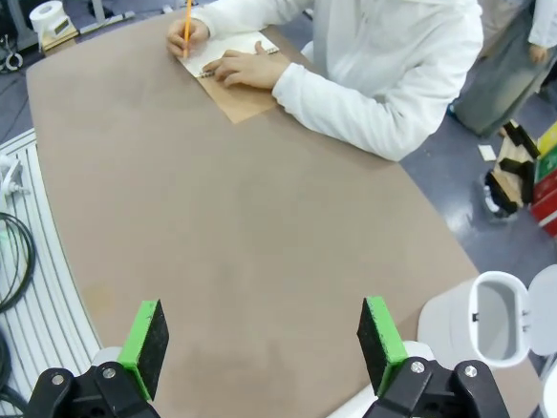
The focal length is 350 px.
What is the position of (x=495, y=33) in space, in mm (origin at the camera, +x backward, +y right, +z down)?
(-1401, 1141, -915)

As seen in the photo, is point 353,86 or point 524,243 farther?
point 524,243

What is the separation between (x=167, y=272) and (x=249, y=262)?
0.122 m

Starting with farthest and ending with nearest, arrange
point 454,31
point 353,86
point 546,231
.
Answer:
point 546,231, point 353,86, point 454,31

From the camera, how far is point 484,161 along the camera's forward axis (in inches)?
77.04

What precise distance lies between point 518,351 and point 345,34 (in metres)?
0.684

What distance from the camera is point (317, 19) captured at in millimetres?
749

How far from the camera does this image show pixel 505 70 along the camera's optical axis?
1534 mm

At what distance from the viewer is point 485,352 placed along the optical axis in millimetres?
453

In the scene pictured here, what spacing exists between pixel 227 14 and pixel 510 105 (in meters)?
1.821

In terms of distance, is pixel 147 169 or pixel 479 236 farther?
pixel 479 236

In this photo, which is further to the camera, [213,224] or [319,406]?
[213,224]

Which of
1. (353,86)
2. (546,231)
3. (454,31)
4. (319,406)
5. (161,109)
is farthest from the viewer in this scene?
(546,231)

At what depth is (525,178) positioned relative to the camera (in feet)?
6.171

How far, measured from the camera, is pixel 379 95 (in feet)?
2.266

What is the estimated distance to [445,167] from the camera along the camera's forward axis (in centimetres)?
186.6

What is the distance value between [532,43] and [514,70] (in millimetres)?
303

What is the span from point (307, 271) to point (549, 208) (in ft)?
6.802

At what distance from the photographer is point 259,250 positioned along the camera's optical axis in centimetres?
51.8

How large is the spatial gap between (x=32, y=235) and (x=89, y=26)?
2.034 meters

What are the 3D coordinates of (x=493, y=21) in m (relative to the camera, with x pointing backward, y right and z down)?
(-1.330, 1.092, -0.945)

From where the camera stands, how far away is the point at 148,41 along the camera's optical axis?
69.6 centimetres

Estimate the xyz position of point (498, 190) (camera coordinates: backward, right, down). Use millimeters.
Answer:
(-1701, 1250, -108)
